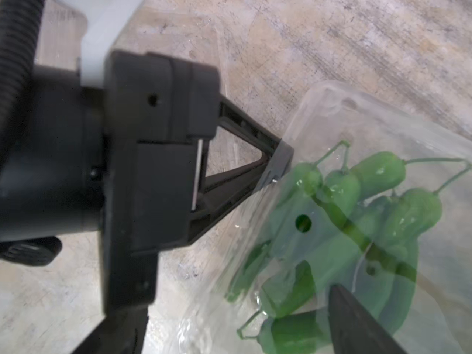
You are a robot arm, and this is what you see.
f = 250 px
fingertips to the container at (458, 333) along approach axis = 2 in.
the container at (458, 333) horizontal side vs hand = Right.
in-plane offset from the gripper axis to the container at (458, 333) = 6 in to the right, then 4 in down.
